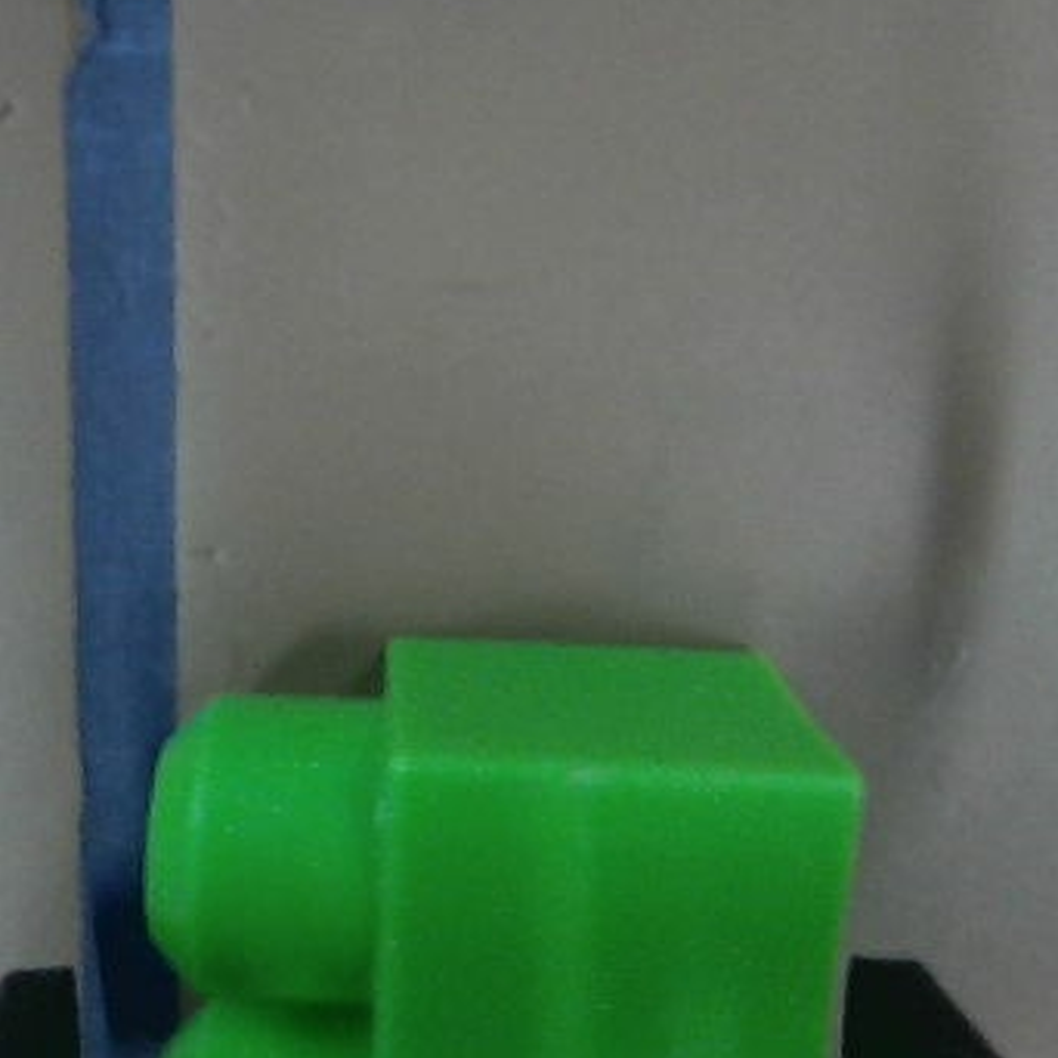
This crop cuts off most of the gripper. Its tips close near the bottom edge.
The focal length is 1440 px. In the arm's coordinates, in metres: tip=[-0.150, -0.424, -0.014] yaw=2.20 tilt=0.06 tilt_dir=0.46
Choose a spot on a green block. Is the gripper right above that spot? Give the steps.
Green block: pixel (505, 920)
Spot straight below the gripper: (455, 1013)
Offset right in the image ≈ 0.001 m
Offset up in the image ≈ 0.030 m
Image right, in the arm's axes = (cos(yaw), sin(yaw)) = (cos(2.20), sin(2.20)) = (-0.589, 0.808)
Image up, in the arm's axes = (-sin(yaw), cos(yaw)) = (-0.808, -0.589)
Move = offset right · image right + offset up · image up = 0.001 · (-0.589, 0.808) + 0.030 · (-0.808, -0.589) = (-0.025, -0.017) m
New position = tip + move = (-0.150, -0.424) + (-0.025, -0.017) = (-0.175, -0.441) m
Length of the move = √((-0.025)² + (-0.017)²) = 0.030 m
Lined up (within 0.02 m)? 0.030 ≥ 0.02, so no
